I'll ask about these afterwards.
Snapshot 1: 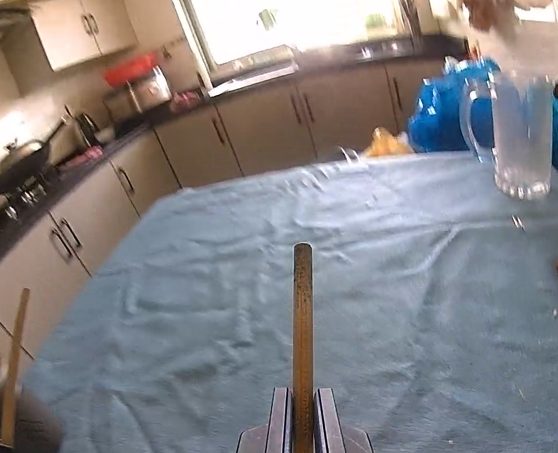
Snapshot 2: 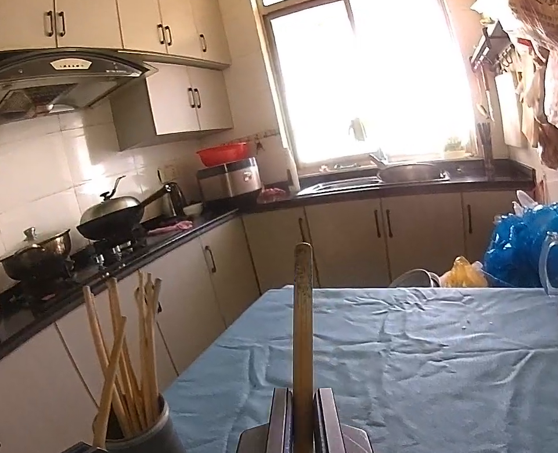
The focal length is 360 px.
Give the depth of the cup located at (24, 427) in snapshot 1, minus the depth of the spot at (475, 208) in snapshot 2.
-1.16 metres.

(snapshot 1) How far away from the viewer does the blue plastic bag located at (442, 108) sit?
Around 0.67 metres.

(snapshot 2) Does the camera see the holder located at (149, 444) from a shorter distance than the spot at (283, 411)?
No.

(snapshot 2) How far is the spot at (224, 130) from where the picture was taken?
Around 2.34 metres.

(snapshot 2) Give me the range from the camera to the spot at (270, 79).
Around 2.19 metres.

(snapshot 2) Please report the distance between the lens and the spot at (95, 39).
Around 1.26 metres.

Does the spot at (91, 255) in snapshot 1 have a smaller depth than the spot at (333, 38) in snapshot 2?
Yes.

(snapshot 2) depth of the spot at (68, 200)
Around 1.52 metres.

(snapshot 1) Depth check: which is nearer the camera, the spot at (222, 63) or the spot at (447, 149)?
The spot at (447, 149).

